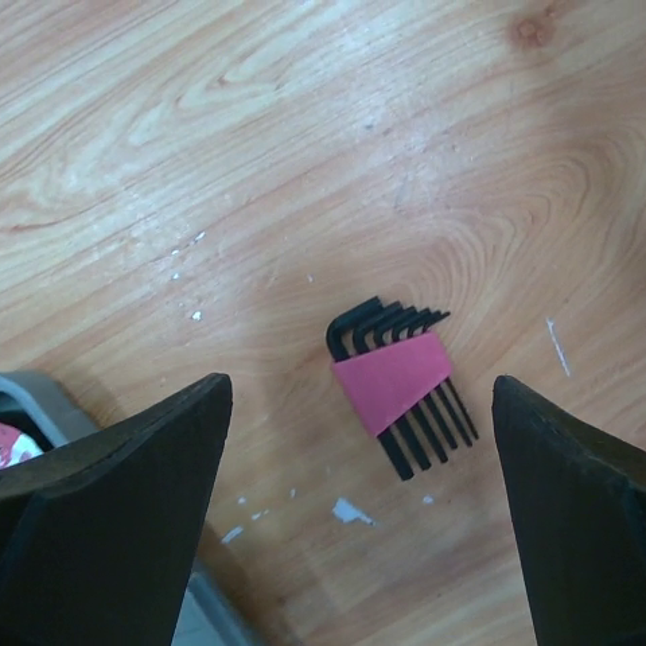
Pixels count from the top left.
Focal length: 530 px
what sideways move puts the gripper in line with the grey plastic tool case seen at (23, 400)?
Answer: Left 97 millimeters.
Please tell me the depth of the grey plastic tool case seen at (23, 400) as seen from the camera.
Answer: 149 millimeters.
